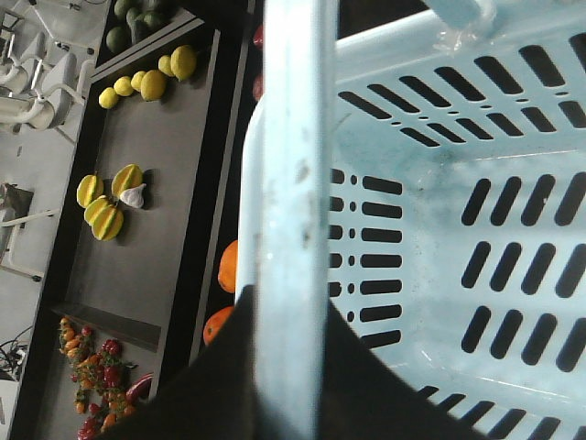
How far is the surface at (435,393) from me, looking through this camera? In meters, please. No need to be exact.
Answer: Around 0.28 m.
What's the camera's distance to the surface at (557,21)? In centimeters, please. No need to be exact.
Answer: Around 15 cm.
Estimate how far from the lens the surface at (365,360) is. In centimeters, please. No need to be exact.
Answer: Around 8 cm.
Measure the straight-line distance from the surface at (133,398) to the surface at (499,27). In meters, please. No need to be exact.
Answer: Around 1.01 m.
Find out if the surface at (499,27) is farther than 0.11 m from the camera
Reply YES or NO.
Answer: YES.
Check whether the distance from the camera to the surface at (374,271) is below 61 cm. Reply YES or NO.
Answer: YES.
